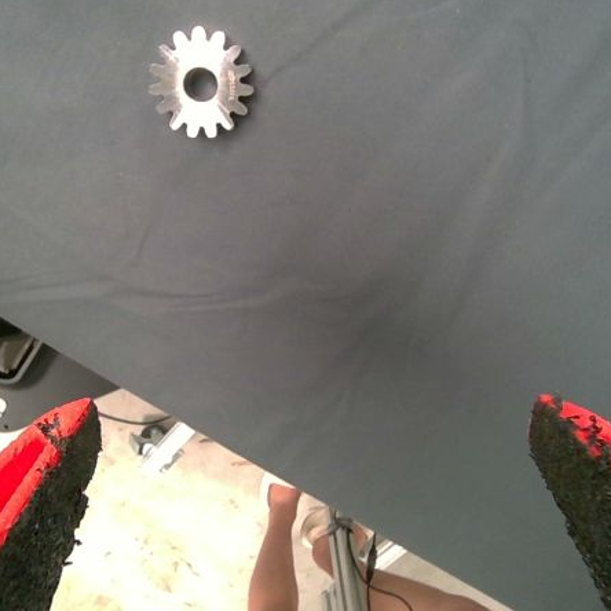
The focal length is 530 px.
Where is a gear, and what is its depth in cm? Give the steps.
Position in the image: (194, 54)
Edges: (201, 26), (201, 128)
Size in pixels = 128 − 26 = 102 px
Physical size ≈ 4.9 cm
Depth = focal length × physical size / size in pixels = 530 × 4.9 / 102 = 25.5 cm
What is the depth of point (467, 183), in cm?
29.5
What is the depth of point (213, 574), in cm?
153.8
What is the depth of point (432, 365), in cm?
34.3
